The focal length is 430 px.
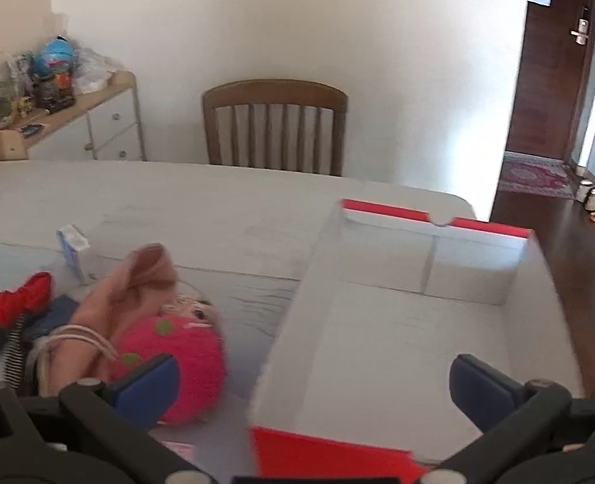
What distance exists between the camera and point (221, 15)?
1251 millimetres

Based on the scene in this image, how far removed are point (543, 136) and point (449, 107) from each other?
2041mm

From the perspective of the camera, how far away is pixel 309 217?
63.9 cm

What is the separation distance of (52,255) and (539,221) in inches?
92.45

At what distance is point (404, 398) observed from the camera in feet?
1.197

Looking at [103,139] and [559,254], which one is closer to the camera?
[103,139]

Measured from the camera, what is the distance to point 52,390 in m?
0.332

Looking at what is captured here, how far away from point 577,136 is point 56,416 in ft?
11.318

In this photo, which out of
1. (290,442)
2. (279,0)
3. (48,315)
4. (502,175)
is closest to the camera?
(290,442)

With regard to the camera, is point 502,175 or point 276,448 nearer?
point 276,448

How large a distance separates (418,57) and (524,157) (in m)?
2.085

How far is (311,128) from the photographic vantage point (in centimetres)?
134.5

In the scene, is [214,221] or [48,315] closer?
[48,315]

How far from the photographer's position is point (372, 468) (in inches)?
8.88

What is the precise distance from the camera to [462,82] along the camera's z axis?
1.242 metres

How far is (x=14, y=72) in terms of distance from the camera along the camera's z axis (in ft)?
3.599

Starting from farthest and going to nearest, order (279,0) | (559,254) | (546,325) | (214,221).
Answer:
(559,254)
(279,0)
(214,221)
(546,325)

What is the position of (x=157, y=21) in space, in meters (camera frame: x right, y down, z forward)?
(-0.481, -0.747, 1.283)

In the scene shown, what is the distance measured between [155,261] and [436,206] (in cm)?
44.1

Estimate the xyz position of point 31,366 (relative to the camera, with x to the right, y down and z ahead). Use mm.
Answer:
(-253, 114, 341)

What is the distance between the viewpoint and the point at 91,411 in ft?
0.241

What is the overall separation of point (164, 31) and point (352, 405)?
136.8cm

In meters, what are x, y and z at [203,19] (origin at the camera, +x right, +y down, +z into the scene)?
(-0.314, -0.729, 1.266)
